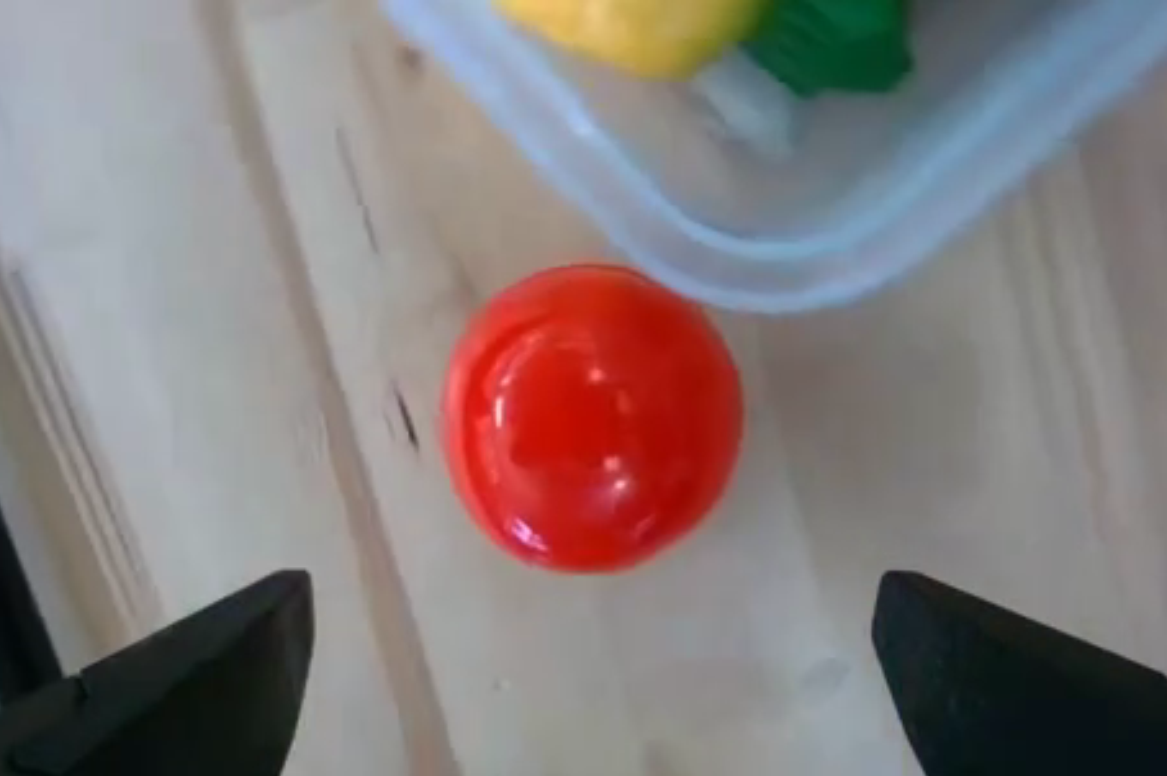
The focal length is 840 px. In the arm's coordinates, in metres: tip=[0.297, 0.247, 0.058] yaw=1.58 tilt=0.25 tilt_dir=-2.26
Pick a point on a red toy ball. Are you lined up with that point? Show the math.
Red toy ball: pixel (592, 420)
Spot straight below the gripper: (637, 547)
Gap right in the image ≈ -0.007 m
Gap up in the image ≈ 0.022 m
Image right, in the arm's axes = (cos(yaw), sin(yaw)) = (cos(1.58), sin(1.58)) = (-0.009, 1.000)
Image up, in the arm's axes = (-sin(yaw), cos(yaw)) = (-1.000, -0.009)
Move = gap right × image right + gap up × image up = -0.007 × (-0.009, 1.000) + 0.022 × (-1.000, -0.009) = (-0.022, -0.007) m
Goal = tip + move = (0.297, 0.247) + (-0.022, -0.007) = (0.275, 0.240) m
Distance to move = √((-0.022)² + (-0.007)²) = 0.023 m
Lined up (within 0.02 m)? 0.023 ≥ 0.02, so no
